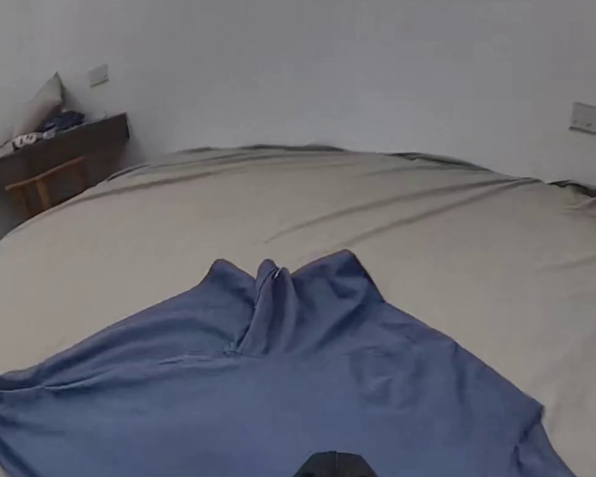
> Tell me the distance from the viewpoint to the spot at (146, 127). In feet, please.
5.3
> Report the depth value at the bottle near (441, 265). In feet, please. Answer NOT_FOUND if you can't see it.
NOT_FOUND
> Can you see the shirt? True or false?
true
